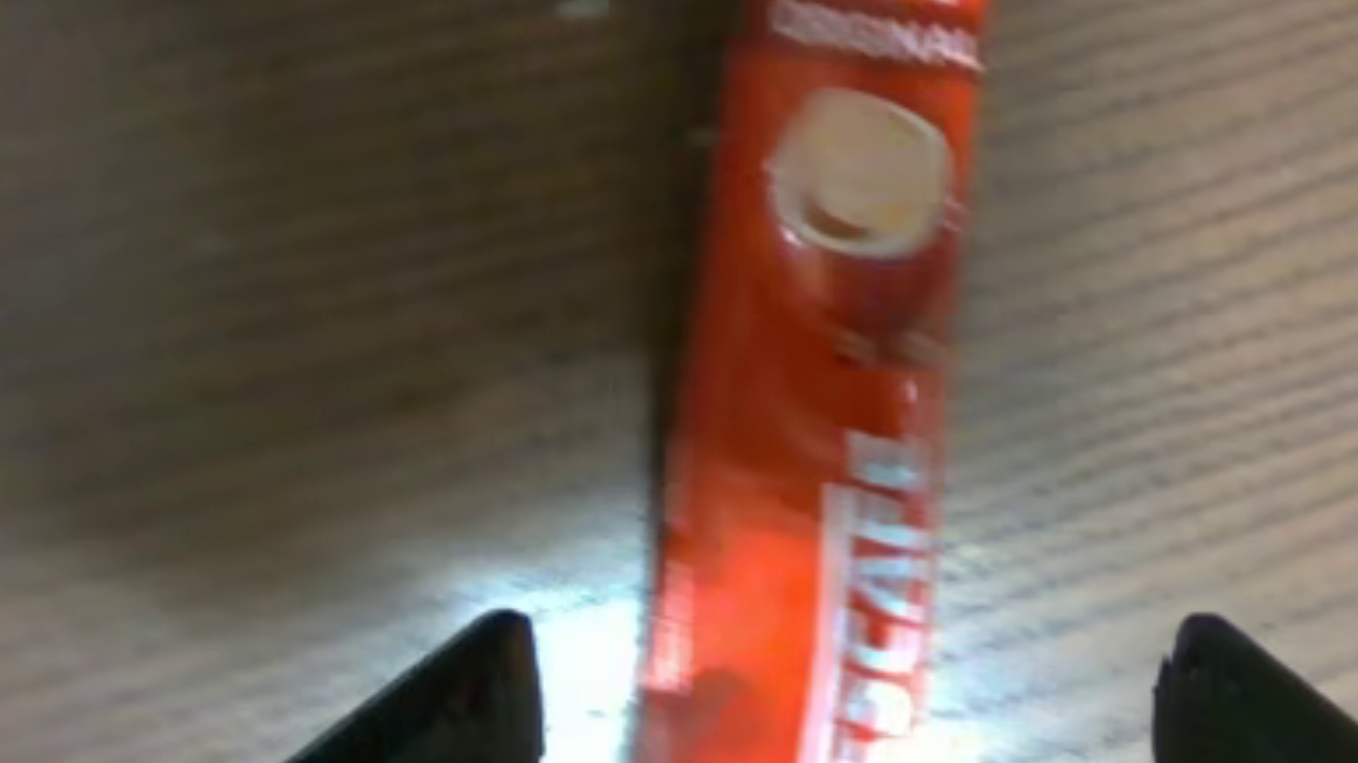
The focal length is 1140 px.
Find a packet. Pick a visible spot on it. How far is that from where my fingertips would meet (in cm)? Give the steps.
Where the fingertips would meet: pixel (831, 678), depth ≈ 9.5 cm
Packet: pixel (782, 680), depth ≈ 10.7 cm
Ahead = object depth − fingertip depth = 10.7 − 9.5 = 1.2 cm
Right of the fingertips ≈ -0.5 cm
Down from the fingertips ≈ 0.5 cm
Total distance = √(ahead² + right² + down²) = √(1.2² + (-0.5)² + 0.5²) = 1.4 cm
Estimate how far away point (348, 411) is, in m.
0.12
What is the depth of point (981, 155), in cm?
13.1
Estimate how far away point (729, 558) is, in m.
0.11
